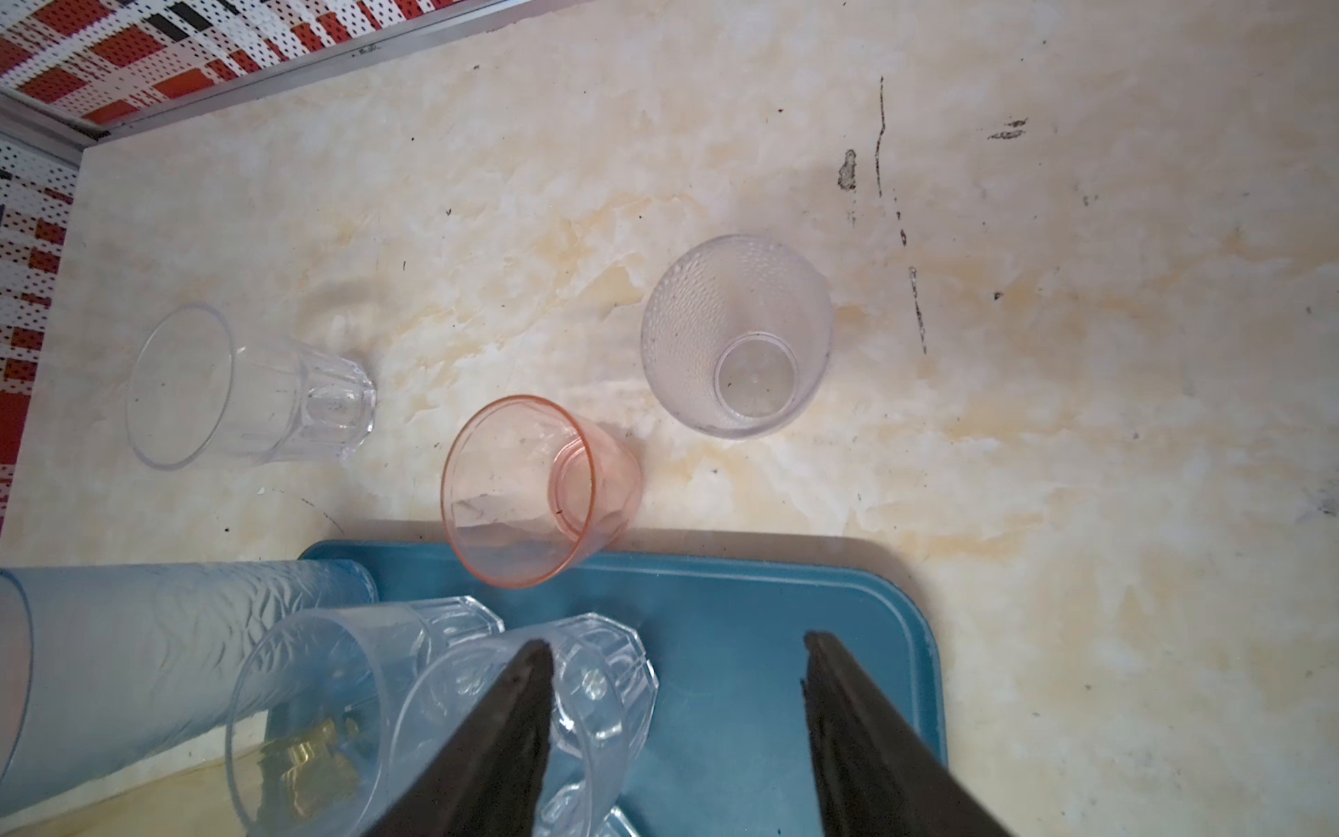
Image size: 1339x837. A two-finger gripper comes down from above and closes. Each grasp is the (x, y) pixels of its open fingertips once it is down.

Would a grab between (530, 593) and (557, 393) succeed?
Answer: Yes

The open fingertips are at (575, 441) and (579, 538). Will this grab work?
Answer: No

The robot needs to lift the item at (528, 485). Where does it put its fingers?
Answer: [[543, 598], [557, 391]]

